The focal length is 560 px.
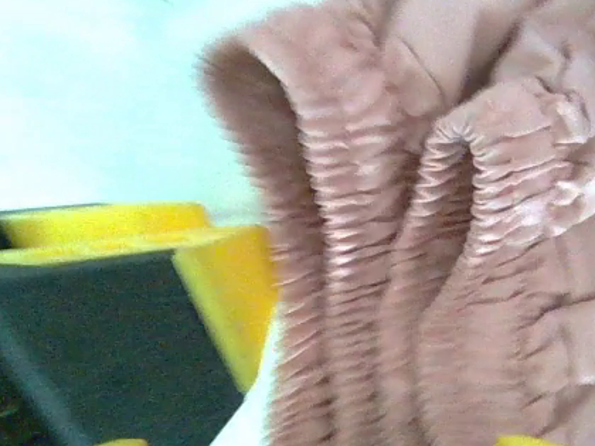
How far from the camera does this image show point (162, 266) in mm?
106

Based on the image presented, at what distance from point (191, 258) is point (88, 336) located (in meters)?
0.02

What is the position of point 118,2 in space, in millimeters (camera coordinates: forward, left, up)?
(230, 72, 89)

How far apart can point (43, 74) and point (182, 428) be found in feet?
0.66

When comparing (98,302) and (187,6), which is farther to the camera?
(187,6)

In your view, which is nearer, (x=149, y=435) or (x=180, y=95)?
(x=149, y=435)

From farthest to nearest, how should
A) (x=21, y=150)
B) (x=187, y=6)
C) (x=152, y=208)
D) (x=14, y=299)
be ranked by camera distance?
(x=21, y=150) → (x=187, y=6) → (x=152, y=208) → (x=14, y=299)

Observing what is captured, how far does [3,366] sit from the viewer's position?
0.308 feet

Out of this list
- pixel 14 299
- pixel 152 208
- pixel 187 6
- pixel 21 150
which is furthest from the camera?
pixel 21 150

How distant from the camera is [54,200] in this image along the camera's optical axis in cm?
26.6

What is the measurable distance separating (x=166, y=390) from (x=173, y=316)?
15 mm

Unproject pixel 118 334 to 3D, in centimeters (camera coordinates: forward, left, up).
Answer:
(10.3, 3.3, -2.1)

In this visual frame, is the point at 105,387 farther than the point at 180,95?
No

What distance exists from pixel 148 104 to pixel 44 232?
8.4 centimetres

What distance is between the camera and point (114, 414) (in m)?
0.10

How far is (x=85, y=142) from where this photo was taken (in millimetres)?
252

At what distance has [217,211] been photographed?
0.759ft

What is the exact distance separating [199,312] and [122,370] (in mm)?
18

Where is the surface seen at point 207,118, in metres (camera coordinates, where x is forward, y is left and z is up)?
(0.225, 0.036, 0.041)

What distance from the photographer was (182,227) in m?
0.19

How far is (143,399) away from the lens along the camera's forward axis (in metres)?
0.11

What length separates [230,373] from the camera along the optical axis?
0.12 meters

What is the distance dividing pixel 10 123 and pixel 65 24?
58 millimetres
